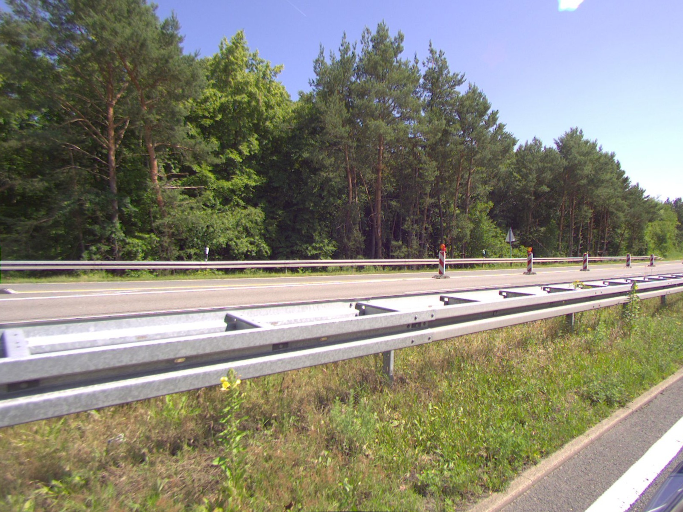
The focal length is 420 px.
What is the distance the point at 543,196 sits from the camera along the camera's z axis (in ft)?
165

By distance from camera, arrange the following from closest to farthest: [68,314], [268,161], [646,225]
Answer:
[68,314]
[268,161]
[646,225]

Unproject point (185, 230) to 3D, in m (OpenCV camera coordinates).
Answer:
(-8.56, -1.35, 23.53)

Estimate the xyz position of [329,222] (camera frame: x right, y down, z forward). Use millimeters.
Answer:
(-849, -2297, 30386)

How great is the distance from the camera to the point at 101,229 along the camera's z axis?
21524 millimetres

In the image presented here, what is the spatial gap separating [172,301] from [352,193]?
23524 mm

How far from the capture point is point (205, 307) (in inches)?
328

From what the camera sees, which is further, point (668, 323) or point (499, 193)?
point (499, 193)

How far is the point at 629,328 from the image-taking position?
22.2 feet

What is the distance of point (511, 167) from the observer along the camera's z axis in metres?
52.0

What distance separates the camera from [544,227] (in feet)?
147

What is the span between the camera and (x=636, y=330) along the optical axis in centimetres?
664

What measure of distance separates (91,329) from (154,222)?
1777 centimetres

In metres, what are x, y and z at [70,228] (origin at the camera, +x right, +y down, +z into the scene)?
(-13.90, -1.36, 22.24)

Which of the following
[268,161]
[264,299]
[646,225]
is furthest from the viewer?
[646,225]

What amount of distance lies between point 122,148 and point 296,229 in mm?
11337

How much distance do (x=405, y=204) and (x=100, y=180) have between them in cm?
2061

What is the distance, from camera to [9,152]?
86.4 ft

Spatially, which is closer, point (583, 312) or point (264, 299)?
point (583, 312)

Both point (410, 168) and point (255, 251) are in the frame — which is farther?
point (410, 168)

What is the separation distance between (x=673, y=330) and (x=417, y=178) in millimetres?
24634

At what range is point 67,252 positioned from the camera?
71.0 feet

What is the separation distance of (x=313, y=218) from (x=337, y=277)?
1274 centimetres
